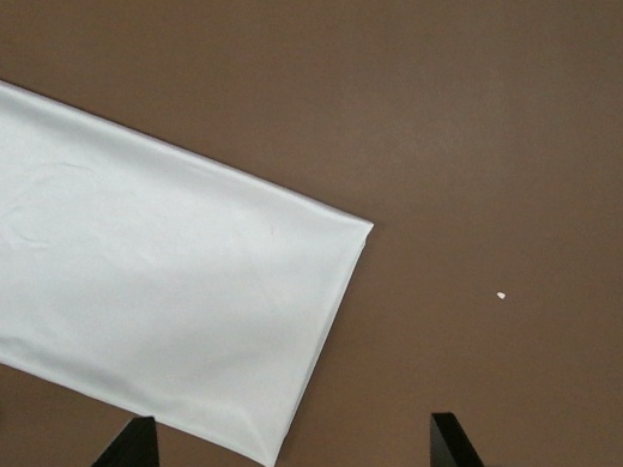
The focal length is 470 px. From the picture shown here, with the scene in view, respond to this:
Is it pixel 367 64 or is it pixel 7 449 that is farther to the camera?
pixel 7 449

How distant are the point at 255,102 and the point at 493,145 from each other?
29.9 cm

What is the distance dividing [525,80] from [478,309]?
29.0 cm

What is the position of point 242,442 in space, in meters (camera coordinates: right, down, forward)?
(-0.092, 0.278, 0.608)

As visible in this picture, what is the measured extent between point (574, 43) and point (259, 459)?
66.0 cm

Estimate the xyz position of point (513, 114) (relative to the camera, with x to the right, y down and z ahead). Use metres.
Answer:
(0.249, -0.147, 0.567)

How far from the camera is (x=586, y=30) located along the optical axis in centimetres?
55.5

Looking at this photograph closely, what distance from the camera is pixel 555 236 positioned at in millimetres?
575

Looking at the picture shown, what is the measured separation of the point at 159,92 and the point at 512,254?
1.599ft

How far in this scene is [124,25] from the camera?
0.586 meters

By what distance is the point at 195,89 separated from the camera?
586 mm

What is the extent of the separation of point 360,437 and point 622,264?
40.7cm

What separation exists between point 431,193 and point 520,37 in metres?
0.215

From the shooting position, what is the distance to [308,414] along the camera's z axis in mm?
609

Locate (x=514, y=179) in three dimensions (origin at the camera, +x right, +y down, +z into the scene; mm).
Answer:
(254, -68, 573)

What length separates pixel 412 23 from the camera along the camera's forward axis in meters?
0.566

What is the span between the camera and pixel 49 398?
0.623 m

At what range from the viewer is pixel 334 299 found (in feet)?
1.937

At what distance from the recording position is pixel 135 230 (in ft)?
1.968

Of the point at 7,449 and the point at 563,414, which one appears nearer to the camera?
the point at 563,414

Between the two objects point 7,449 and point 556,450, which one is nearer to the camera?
point 556,450
